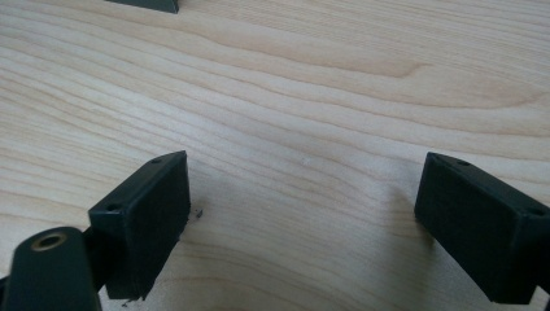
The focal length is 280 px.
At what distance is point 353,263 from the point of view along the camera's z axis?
95 millimetres

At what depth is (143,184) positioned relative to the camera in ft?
0.225

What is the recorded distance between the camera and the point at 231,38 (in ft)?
0.473

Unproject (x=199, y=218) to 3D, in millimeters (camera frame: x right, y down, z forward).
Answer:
(-27, 23, 102)

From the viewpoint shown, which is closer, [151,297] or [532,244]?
[532,244]

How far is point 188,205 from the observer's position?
102 mm

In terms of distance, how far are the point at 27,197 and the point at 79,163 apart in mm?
21

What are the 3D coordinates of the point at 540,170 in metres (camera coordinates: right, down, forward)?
(0.104, 0.006, 0.109)

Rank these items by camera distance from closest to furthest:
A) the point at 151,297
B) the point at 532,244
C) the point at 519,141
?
the point at 532,244
the point at 151,297
the point at 519,141

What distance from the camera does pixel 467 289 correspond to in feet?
0.297

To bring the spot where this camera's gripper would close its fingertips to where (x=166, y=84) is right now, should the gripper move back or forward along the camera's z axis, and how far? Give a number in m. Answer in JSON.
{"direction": "forward", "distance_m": 0.018}

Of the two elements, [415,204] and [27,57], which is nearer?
[415,204]

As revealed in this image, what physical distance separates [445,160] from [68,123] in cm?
14.5

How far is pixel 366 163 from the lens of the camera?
11.1 cm

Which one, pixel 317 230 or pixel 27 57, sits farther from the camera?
pixel 27 57

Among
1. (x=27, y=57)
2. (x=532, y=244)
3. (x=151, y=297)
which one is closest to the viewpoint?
(x=532, y=244)

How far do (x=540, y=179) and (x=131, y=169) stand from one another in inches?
6.24

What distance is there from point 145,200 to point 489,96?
5.72 inches

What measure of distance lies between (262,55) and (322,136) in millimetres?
53

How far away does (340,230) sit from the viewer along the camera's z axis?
0.100 metres

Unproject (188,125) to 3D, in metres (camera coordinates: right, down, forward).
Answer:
(-0.037, -0.013, 0.120)

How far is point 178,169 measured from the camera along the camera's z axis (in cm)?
8.3

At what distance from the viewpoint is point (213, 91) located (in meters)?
0.128

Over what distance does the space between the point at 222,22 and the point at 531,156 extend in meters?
0.153

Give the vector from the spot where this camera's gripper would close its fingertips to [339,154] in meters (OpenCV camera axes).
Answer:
(0.017, -0.007, 0.001)

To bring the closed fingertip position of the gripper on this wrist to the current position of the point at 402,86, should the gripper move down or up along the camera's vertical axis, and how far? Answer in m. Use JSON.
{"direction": "up", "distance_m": 0.038}

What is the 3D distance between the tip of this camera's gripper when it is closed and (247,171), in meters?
0.020
